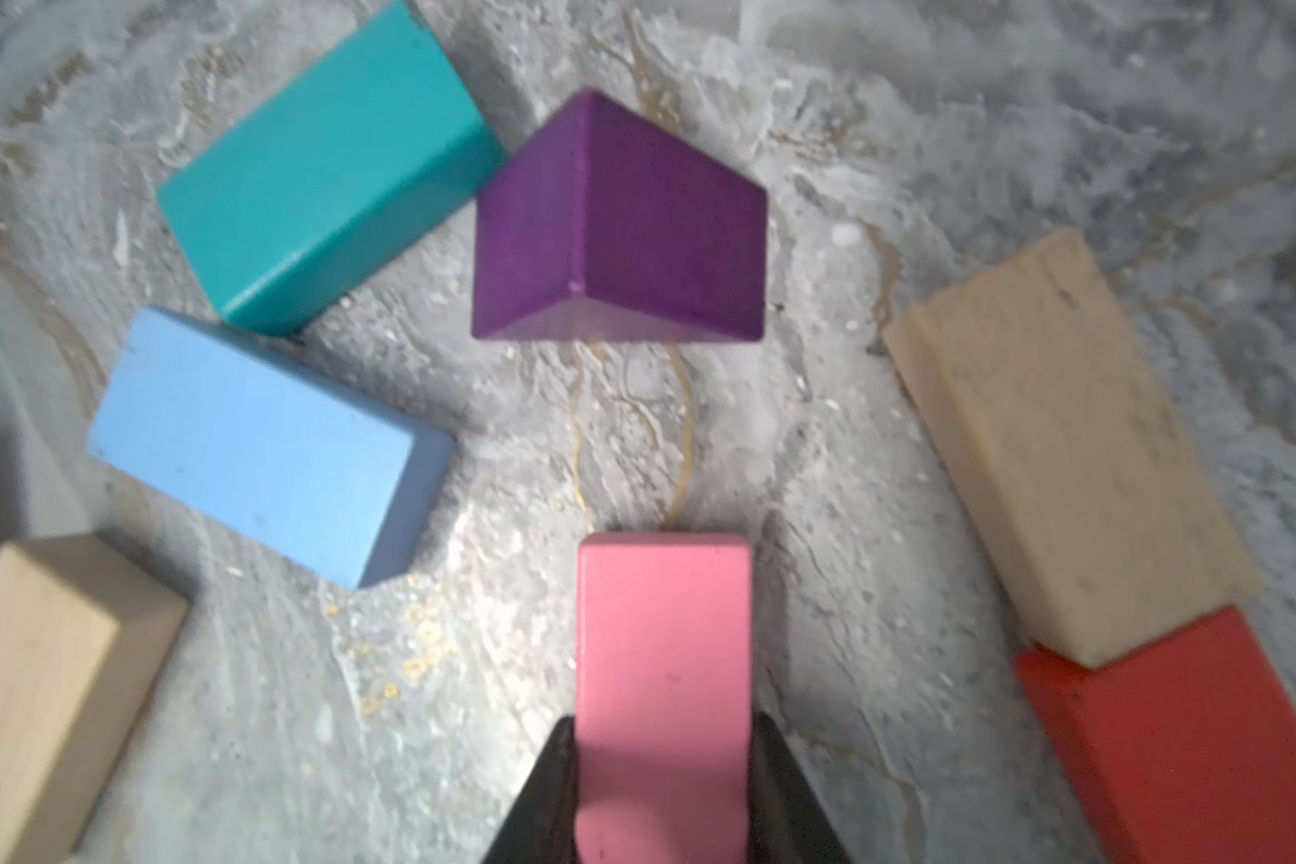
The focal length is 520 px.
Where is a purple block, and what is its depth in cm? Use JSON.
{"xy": [621, 236], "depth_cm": 7.7}
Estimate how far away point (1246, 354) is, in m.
0.091
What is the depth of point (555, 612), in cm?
9.7
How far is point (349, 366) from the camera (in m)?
0.103
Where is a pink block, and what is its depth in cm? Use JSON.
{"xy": [662, 586], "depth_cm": 8.2}
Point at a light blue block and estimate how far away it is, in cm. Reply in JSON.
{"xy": [291, 457], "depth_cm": 8.8}
